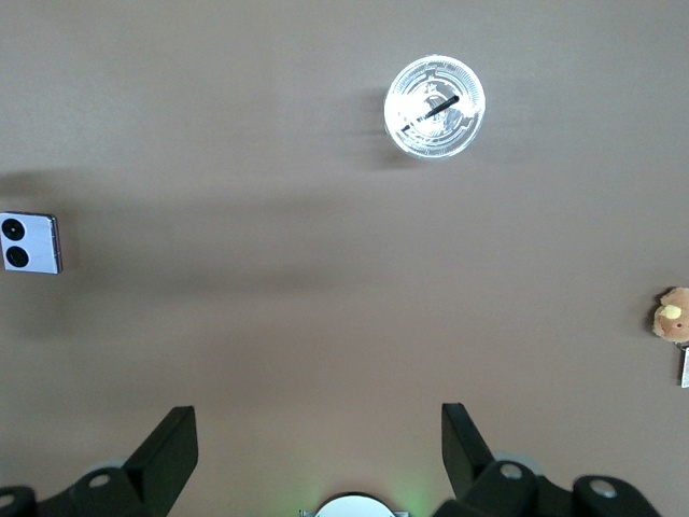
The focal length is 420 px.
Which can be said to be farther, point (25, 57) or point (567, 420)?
point (567, 420)

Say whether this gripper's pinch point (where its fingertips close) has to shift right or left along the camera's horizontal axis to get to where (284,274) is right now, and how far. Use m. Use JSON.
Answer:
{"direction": "left", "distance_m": 0.078}

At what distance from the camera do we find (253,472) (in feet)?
2.277

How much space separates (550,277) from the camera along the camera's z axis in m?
0.585

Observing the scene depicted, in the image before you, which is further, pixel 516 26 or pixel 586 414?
pixel 586 414

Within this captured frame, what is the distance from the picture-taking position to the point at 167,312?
62.1cm

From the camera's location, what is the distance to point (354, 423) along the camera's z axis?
661 mm

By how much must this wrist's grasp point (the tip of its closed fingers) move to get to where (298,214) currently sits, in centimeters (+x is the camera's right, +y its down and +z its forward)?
(-5.6, -12.2, 41.0)

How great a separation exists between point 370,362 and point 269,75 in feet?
1.391

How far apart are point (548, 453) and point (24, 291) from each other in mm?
853

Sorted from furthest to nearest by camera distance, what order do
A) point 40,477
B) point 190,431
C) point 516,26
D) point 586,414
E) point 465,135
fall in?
1. point 40,477
2. point 586,414
3. point 516,26
4. point 465,135
5. point 190,431

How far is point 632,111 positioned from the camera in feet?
1.715

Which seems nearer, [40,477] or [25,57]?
[25,57]

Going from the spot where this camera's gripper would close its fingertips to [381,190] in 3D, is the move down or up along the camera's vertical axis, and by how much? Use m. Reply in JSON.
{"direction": "up", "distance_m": 0.154}

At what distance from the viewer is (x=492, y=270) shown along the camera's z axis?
586 millimetres

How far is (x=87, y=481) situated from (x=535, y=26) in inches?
23.61

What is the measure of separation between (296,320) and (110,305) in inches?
11.08

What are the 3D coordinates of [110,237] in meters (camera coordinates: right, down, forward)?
(-0.339, -0.033, 0.592)

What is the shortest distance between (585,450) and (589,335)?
0.667ft

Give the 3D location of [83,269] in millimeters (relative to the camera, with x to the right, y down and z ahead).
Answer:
(-387, 14, 606)

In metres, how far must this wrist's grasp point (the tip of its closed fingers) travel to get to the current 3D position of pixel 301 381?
0.501

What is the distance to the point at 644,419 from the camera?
25.27 inches

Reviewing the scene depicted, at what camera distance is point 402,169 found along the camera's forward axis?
553 millimetres

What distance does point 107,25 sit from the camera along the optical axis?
0.518 meters

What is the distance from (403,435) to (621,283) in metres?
0.396

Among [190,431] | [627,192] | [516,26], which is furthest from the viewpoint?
[627,192]

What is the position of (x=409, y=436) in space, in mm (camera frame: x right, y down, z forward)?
(100, 282, 664)
